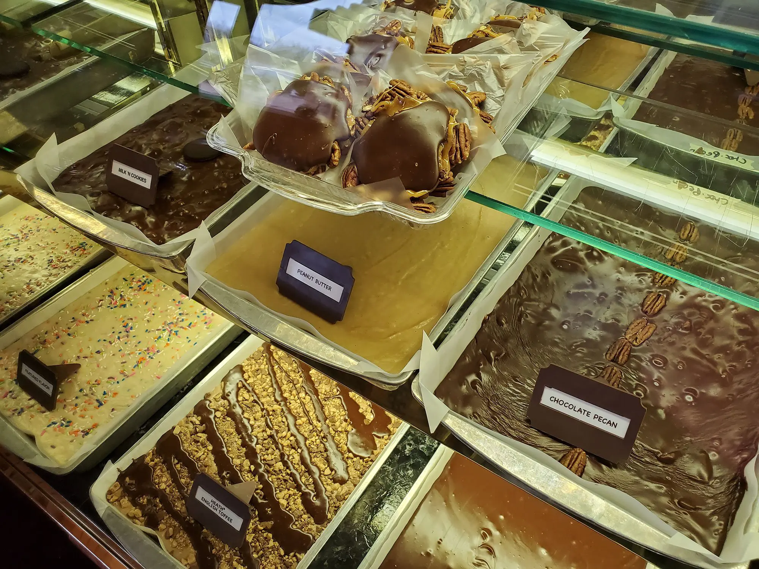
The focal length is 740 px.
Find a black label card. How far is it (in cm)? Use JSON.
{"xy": [585, 412], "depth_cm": 56.6}
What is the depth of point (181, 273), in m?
0.75
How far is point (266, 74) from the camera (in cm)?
71.7
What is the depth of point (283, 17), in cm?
79.1
